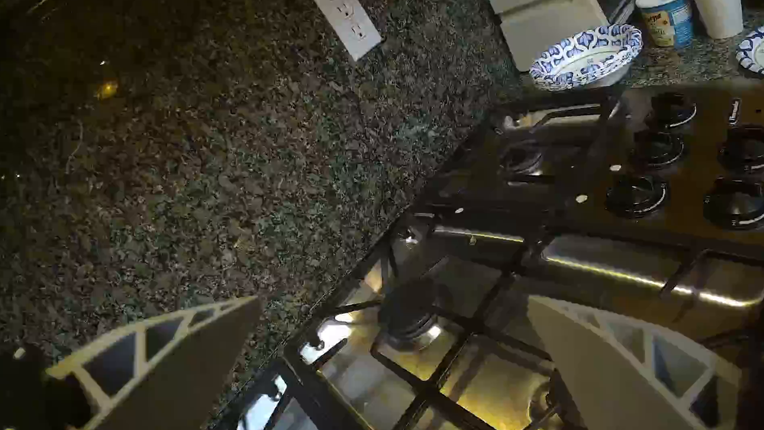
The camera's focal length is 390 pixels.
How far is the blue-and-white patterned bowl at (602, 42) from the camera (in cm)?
58.7
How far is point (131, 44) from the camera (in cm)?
43.8
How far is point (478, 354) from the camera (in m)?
0.378
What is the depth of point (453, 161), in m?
0.654
